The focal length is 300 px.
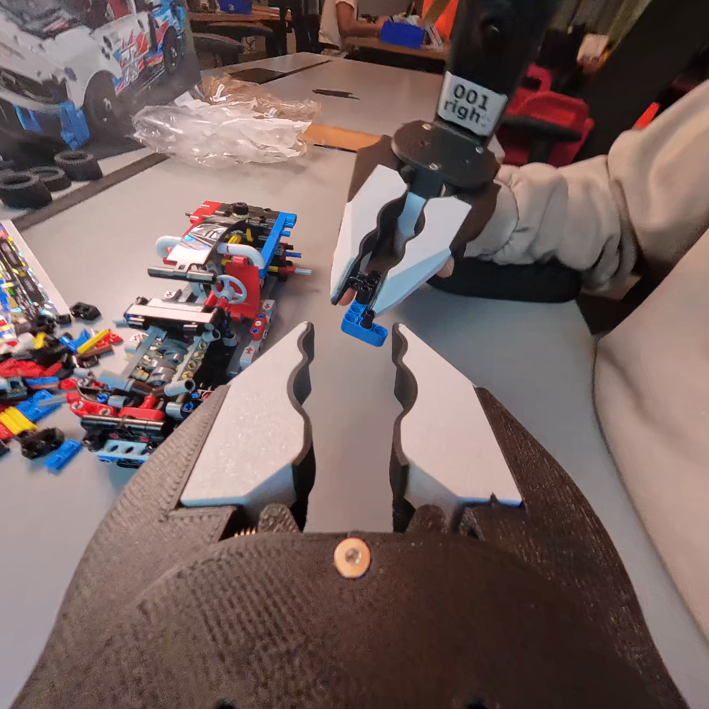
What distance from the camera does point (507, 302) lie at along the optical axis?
31.0cm

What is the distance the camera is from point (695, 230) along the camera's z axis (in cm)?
25.2

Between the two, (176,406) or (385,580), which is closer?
(385,580)

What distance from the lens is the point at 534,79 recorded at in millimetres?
1085

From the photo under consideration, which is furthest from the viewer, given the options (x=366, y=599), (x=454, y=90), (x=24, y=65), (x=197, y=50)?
(x=197, y=50)

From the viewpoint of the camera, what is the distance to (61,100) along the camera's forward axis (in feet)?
1.226

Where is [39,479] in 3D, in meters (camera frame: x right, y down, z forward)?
(-0.172, 0.068, 0.162)

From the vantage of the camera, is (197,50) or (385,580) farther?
(197,50)

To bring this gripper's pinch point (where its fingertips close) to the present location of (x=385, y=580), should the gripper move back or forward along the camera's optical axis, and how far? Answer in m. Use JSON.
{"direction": "back", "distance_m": 0.105}

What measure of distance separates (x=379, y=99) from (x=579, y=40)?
175.61 inches

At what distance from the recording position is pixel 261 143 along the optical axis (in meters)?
0.417

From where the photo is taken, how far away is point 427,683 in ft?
0.125

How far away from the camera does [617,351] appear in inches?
9.24

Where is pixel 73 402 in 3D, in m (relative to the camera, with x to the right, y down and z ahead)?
(-0.166, 0.028, 0.175)

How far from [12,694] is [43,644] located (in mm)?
14

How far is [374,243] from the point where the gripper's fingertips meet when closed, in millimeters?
60

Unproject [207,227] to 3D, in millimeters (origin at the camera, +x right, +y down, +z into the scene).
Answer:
(-108, -93, 218)

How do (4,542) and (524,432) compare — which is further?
(4,542)

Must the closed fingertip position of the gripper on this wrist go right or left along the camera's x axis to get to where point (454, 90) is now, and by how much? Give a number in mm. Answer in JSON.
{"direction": "right", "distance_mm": 62}

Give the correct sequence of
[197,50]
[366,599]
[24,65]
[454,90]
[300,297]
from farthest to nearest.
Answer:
[197,50]
[24,65]
[300,297]
[454,90]
[366,599]

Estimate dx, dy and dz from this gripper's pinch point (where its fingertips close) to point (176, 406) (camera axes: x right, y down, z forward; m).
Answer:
(-0.101, 0.044, 0.016)

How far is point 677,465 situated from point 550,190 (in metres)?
0.242

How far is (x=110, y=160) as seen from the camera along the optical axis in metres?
0.438

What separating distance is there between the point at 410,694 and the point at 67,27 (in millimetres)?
640

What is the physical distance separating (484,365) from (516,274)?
0.413 ft

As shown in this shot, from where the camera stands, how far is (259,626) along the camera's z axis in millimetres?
43

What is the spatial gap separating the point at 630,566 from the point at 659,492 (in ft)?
0.152
